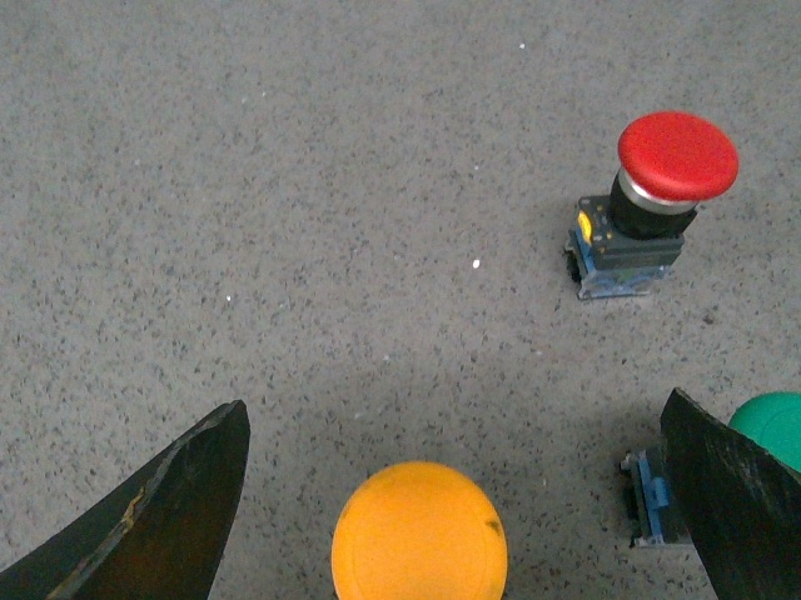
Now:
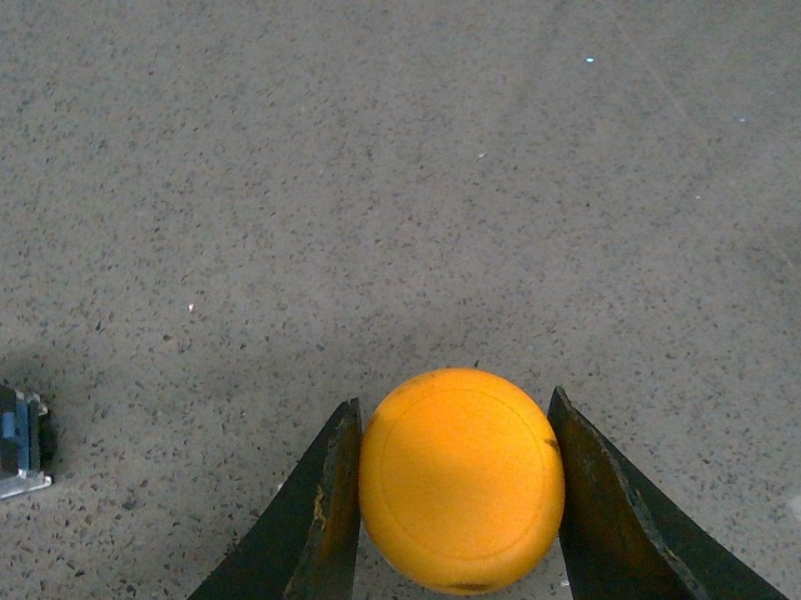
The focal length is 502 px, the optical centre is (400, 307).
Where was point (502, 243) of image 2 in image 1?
out of view
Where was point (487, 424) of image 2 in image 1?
moved
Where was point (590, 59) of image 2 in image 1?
out of view
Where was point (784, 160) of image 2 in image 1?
out of view
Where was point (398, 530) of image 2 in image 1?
moved
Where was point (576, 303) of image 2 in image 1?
out of view
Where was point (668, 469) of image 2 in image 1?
out of view
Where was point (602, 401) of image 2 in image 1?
out of view
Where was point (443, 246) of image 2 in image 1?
out of view
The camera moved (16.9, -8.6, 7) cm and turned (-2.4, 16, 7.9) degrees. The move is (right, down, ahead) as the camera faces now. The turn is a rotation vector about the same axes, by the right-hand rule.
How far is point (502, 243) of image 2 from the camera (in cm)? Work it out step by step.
In image 1: out of view, so can't triangulate
Estimated depth ≈ 25.9 cm
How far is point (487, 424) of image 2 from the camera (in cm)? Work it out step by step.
In image 1: it moved, so can't triangulate
Estimated depth ≈ 8.7 cm
